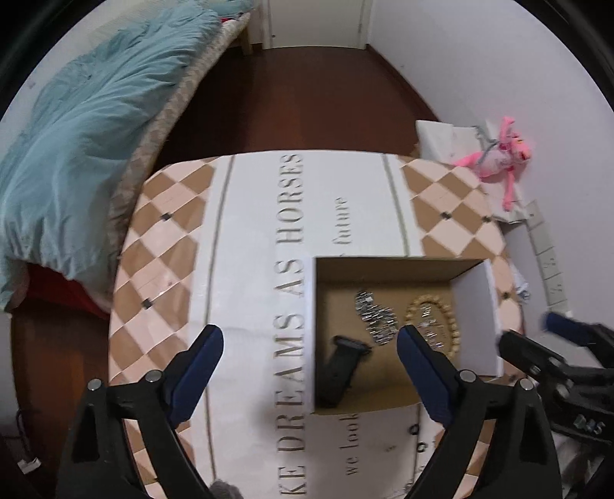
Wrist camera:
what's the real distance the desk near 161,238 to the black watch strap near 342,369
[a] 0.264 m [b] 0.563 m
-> a
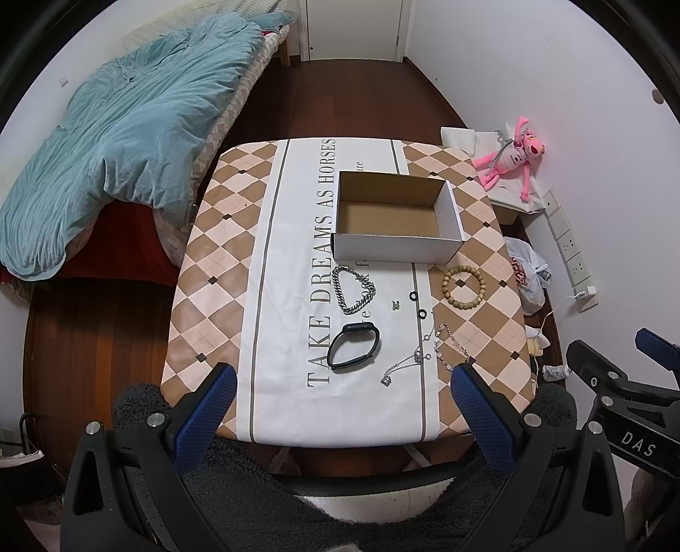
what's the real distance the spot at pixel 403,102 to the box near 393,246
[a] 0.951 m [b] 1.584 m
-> b
